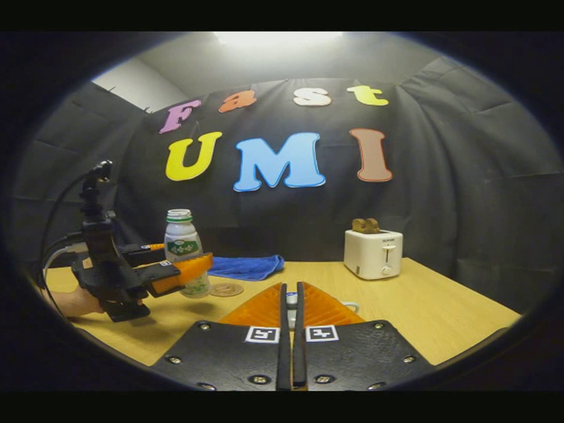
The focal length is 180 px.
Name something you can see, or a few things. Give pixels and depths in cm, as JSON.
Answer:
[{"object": "round brown coaster", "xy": [226, 289], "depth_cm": 42.4}]

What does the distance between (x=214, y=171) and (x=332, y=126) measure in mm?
574

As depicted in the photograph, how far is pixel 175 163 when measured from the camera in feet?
2.445

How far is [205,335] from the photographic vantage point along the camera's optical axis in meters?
0.053

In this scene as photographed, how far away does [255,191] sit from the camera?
2.322 feet

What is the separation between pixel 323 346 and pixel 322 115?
0.880 metres

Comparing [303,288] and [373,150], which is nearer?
[303,288]

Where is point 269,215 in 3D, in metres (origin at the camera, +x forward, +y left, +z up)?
(0.699, 0.049, -0.019)

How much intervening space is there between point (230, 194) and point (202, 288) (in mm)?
533

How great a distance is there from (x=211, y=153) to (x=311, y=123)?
1.570ft

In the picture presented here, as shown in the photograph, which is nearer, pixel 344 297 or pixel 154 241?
pixel 344 297

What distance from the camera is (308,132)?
693 mm

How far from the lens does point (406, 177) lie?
24.08 inches

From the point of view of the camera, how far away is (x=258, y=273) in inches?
21.99

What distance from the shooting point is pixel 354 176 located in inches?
26.02

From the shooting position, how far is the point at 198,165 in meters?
0.746

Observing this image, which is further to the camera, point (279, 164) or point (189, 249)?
point (279, 164)

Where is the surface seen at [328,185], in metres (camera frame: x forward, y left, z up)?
(0.674, -0.182, 0.118)
